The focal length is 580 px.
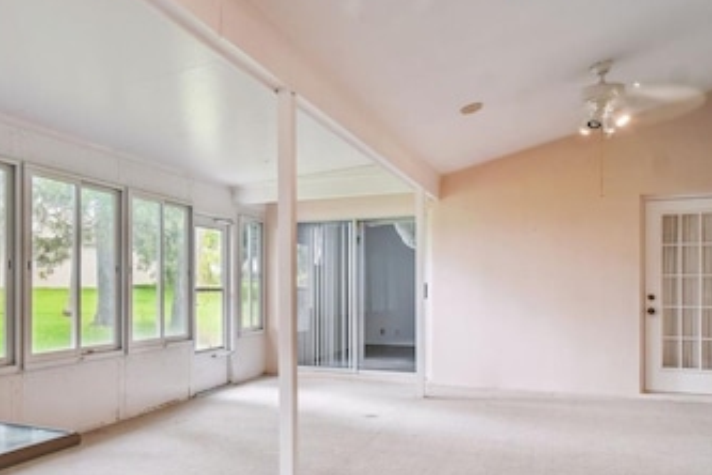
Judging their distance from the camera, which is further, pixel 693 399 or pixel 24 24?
pixel 693 399

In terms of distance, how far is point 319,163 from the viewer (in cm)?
663

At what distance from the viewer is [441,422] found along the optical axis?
5.32 meters

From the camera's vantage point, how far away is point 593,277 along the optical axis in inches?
272

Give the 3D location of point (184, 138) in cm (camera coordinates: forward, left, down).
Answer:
(489, 148, -84)

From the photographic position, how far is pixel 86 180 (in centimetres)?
483

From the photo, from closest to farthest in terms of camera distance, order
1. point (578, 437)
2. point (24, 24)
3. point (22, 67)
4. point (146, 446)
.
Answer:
point (24, 24) < point (22, 67) < point (146, 446) < point (578, 437)

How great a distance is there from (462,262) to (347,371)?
6.79 feet

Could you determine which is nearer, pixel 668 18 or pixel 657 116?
pixel 668 18

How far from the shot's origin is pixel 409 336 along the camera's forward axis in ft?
34.1

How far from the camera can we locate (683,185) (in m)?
6.72

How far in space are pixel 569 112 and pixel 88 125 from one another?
450cm

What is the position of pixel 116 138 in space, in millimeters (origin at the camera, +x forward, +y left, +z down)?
(4782, 2050, -840)

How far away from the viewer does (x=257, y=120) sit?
4496 millimetres

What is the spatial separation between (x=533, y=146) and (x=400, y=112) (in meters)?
2.83

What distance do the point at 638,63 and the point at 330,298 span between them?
4413 millimetres

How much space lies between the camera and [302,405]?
5860 millimetres

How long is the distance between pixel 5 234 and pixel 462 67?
3.56 meters

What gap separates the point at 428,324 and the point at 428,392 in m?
1.06

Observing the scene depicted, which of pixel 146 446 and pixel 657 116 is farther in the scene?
pixel 657 116

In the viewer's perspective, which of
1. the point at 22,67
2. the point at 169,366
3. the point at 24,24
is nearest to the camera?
the point at 24,24

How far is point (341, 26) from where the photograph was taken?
3.32 m

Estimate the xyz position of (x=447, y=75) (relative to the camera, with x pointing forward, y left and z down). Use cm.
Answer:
(442, -61, -112)
